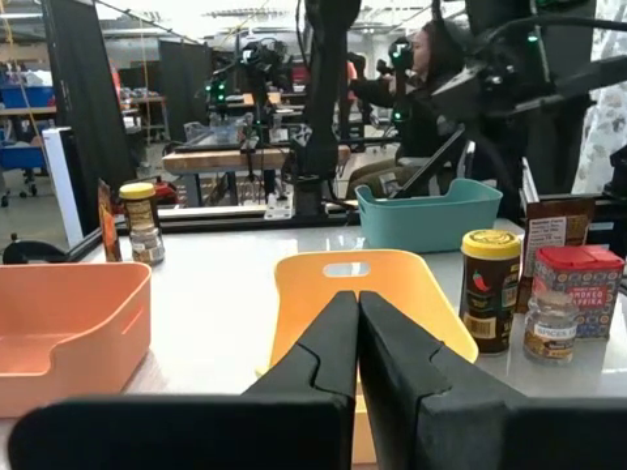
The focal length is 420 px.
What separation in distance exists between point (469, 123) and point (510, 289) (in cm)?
17.1

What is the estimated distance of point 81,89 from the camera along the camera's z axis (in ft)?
8.990

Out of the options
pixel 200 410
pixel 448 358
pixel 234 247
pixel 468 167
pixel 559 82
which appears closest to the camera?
pixel 200 410

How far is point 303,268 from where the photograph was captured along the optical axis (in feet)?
1.360

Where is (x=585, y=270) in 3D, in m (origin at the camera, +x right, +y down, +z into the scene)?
(0.246, 0.032, 0.374)

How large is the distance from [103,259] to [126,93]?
391.5 cm

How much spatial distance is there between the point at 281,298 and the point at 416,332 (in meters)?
0.326

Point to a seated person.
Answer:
[425, 65]

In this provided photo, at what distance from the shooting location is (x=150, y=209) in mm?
645

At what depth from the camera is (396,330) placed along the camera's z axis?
0.080m

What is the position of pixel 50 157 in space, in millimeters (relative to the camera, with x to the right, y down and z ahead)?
(-1594, -470, 2577)

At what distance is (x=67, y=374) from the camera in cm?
30.8

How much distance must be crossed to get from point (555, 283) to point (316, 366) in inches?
15.23

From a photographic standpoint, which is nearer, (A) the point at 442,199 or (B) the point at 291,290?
(B) the point at 291,290

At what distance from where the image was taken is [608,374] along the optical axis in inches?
13.96

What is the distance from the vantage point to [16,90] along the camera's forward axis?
12.606 ft

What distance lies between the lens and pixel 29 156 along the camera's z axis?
411.0cm

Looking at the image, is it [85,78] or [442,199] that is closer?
[442,199]
